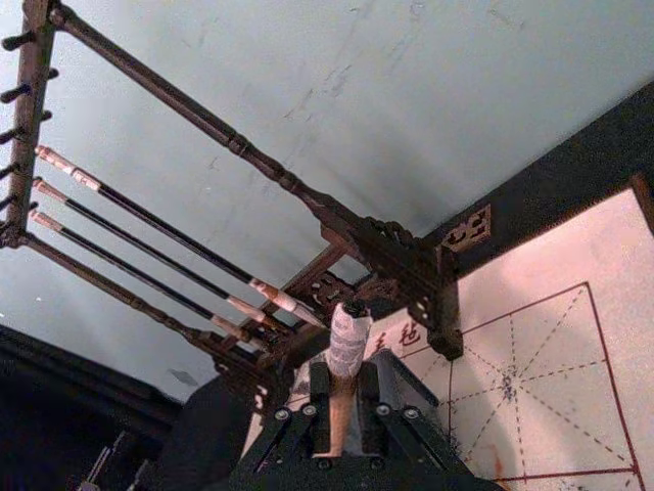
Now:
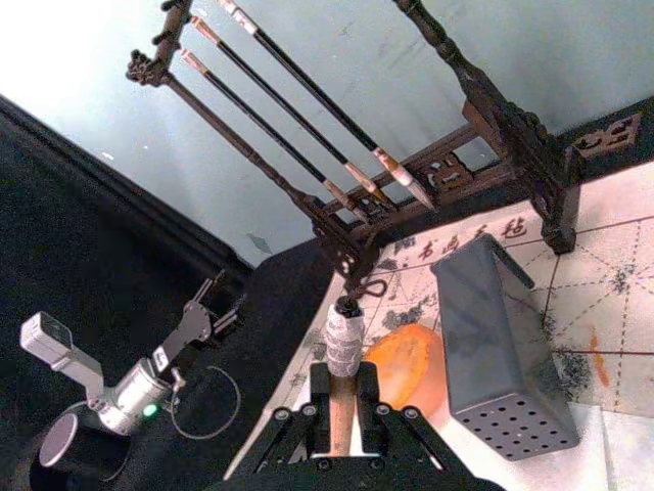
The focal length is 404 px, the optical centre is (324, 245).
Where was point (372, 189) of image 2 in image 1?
[261, 319]
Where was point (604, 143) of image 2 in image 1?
[468, 236]
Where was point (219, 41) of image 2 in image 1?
[66, 199]
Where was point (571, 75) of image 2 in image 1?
[425, 178]
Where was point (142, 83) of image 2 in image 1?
[1, 246]
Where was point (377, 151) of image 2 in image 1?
[253, 283]
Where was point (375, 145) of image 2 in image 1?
[250, 277]
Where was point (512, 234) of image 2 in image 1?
[408, 341]
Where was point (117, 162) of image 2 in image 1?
[8, 317]
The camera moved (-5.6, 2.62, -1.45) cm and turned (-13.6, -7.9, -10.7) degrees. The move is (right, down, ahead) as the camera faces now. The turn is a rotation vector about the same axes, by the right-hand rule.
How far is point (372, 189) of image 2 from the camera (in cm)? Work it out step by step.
In image 1: (261, 319)
Lens distortion: small
With the camera's turn undone = (261, 319) rotated by (13.6, 7.9, 10.7) degrees = (314, 215)
Shift in x = 314 - 372 = -58 px
Pixels from centre = 314 - 324 = -10 px
Depth = (focal length · move right - pixels from centre · move ahead) / shift = (404 · (-5.6) - (-10) · (-1.45)) / (-58) = (-2262.4 - 14.5) / (-58) = -2276.9 / (-58) = 39.3 cm
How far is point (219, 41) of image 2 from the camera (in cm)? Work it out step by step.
In image 1: (66, 199)
Lens distortion: small
With the camera's turn undone = (66, 199) rotated by (13.6, 7.9, 10.7) degrees = (145, 62)
Shift in x = 145 - 219 = -74 px
Pixels from centre = 145 - 324 = -179 px
Depth = (focal length · move right - pixels from centre · move ahead) / shift = (404 · (-5.6) - (-179) · (-1.45)) / (-74) = (-2262.4 - 259.55) / (-74) = -2521.95 / (-74) = 34.1 cm
